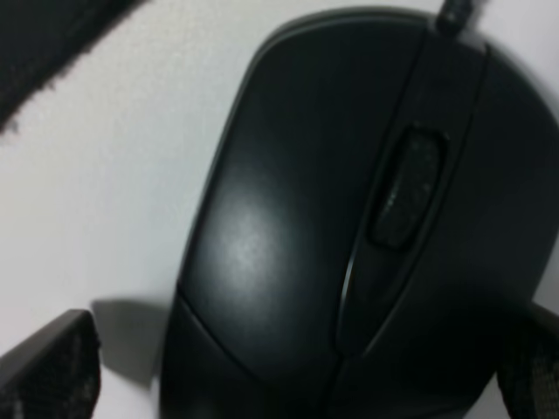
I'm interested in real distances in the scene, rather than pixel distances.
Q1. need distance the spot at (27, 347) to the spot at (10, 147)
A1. 44 mm

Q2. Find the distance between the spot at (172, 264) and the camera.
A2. 121 mm

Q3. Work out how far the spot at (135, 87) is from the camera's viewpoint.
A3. 106 mm

